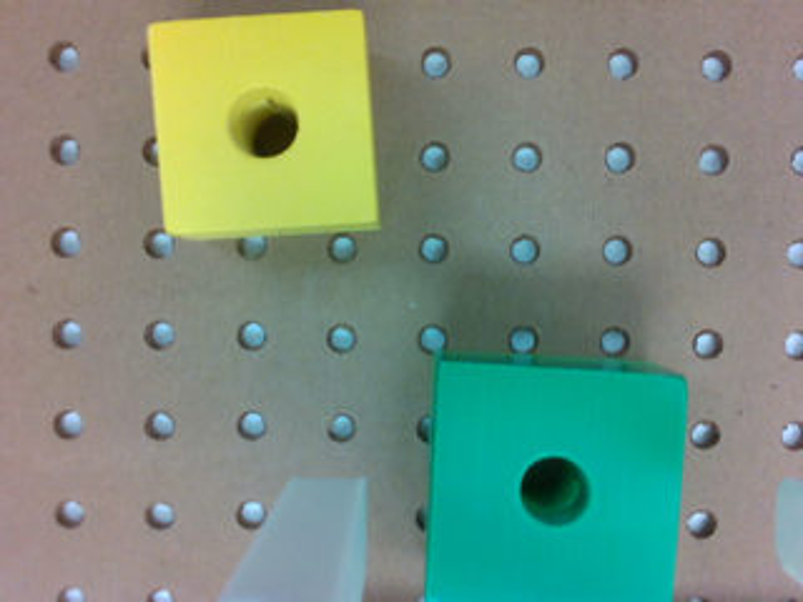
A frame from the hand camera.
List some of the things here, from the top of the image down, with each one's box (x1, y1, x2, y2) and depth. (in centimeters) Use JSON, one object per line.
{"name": "yellow cube", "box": [148, 10, 379, 238], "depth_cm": 20.4}
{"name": "green cube", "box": [427, 354, 688, 602], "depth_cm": 20.6}

